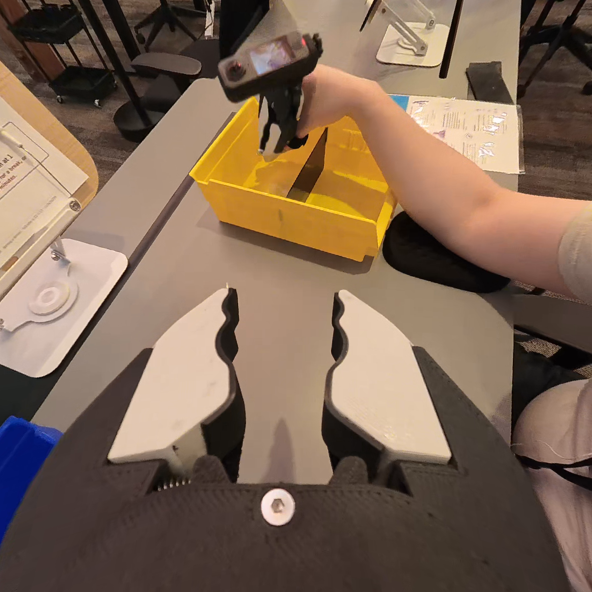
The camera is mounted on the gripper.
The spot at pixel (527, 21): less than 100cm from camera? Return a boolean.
false
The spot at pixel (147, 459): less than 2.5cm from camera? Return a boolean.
false
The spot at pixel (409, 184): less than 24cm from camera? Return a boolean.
false
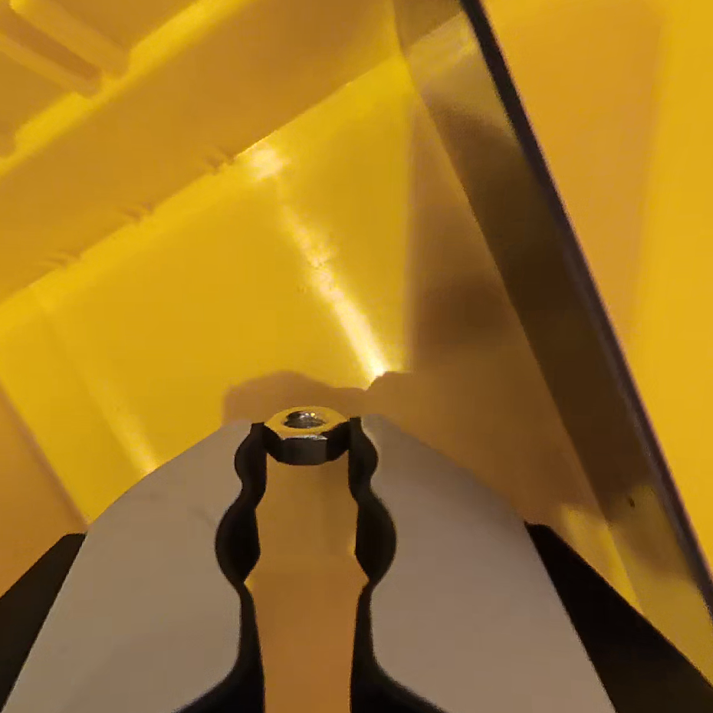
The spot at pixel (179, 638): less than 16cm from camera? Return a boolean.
true
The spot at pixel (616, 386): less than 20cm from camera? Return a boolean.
true
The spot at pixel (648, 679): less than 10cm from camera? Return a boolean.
true
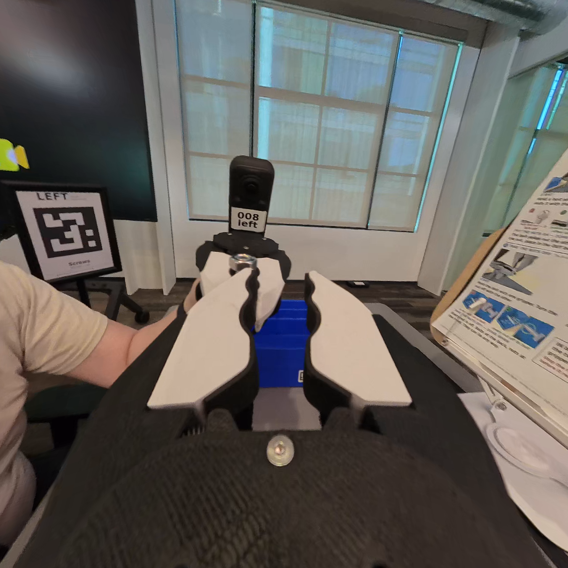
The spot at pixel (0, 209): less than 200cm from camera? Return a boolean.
true
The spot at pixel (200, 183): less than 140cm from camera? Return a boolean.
false
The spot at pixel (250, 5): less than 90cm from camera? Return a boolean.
false
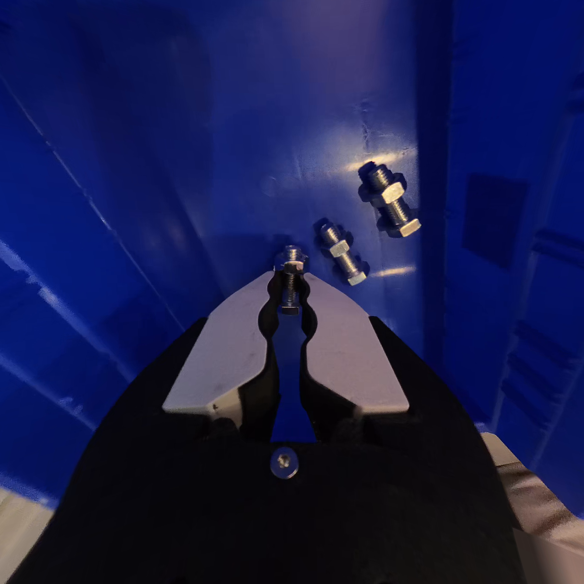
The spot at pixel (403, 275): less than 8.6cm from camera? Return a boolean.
false
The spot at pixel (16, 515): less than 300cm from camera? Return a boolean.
true
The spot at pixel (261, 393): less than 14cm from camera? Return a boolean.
true
